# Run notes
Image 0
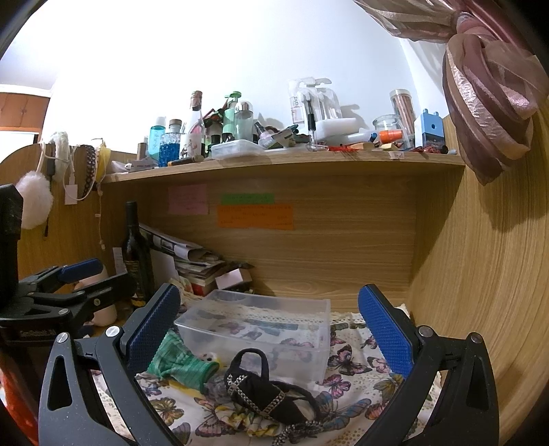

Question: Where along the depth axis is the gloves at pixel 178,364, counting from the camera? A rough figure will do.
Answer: roughly 23 cm

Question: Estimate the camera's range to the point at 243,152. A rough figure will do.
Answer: roughly 30 cm

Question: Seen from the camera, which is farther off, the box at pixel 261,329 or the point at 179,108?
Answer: the point at 179,108

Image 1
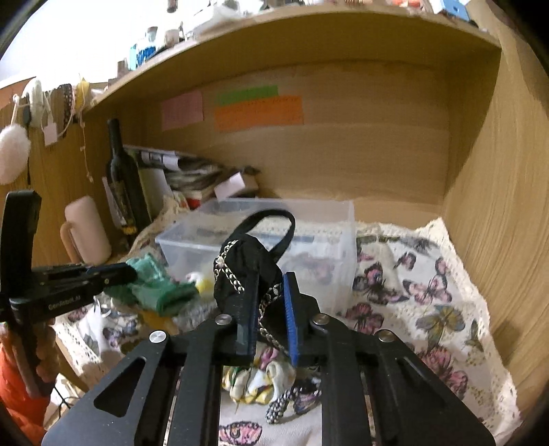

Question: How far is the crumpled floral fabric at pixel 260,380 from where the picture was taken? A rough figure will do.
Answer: roughly 14 cm

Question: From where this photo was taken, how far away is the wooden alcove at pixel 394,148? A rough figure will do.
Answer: roughly 35 cm

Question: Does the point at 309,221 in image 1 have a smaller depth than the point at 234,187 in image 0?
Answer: yep

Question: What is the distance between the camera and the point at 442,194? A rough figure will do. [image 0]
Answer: roughly 31 cm

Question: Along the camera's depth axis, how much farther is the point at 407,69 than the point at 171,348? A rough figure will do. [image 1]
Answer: roughly 20 cm

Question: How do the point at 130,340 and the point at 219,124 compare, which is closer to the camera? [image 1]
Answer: the point at 130,340

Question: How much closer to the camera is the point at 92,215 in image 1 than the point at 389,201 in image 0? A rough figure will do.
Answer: 11 cm

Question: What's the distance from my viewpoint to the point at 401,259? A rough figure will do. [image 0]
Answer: roughly 47 cm

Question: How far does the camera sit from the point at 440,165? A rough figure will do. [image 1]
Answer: roughly 33 cm

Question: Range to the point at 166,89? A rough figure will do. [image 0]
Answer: roughly 59 cm

